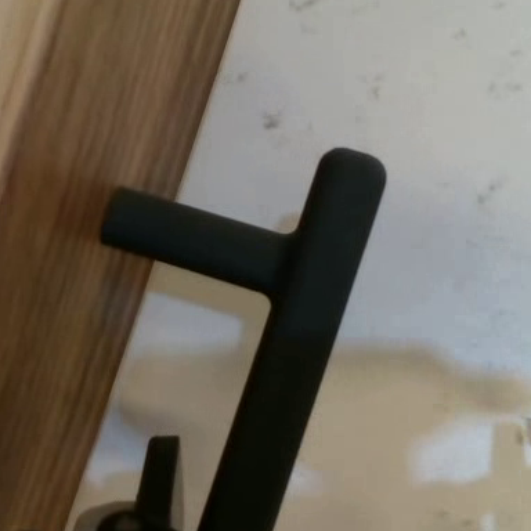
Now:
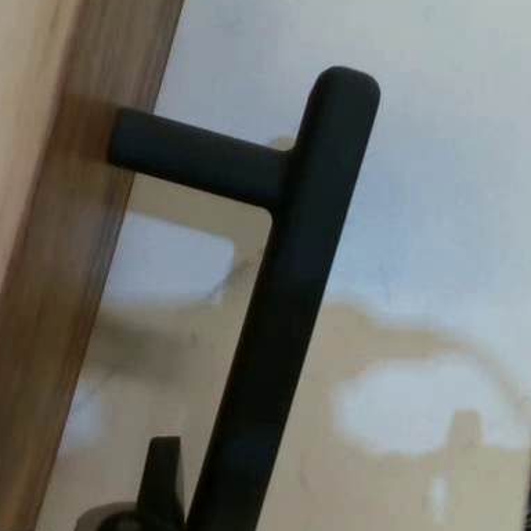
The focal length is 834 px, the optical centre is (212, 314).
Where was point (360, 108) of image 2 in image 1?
moved
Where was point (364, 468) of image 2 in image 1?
out of view
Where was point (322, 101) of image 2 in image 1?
moved
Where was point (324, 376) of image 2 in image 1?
out of view
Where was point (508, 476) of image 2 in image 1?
out of view
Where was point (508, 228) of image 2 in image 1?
out of view
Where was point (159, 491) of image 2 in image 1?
on the gripper
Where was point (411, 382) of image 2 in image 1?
out of view
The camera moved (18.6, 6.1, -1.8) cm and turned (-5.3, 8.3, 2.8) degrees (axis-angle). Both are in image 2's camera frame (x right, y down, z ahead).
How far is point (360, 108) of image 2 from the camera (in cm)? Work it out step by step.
Match in image 1: it moved, so can't triangulate
Depth ≈ 18.7 cm
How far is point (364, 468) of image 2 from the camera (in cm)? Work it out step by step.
Match in image 1: out of view, so can't triangulate
Depth ≈ 25.4 cm
